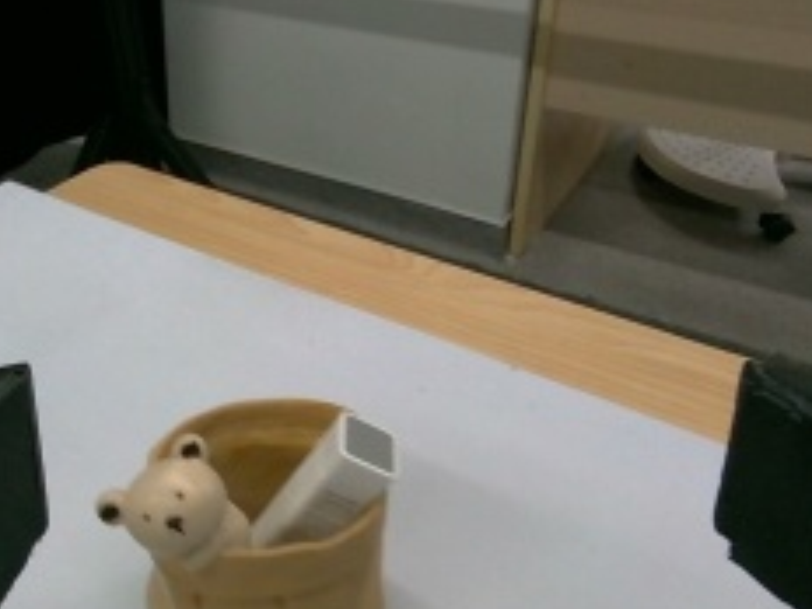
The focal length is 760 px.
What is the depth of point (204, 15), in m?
1.625
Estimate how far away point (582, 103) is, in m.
1.334
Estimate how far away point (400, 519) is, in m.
0.314
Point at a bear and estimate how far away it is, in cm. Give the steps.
Pixel: (176, 512)
Edges: (147, 471), (201, 569)
Size in the image = sqrt((201 - 147)^2 + (569 - 471)^2) = 112 px
True size: about 3.2 cm
Depth = focal length * true size / size in the image = 760 * 3.2 / 112 = 21.7 cm
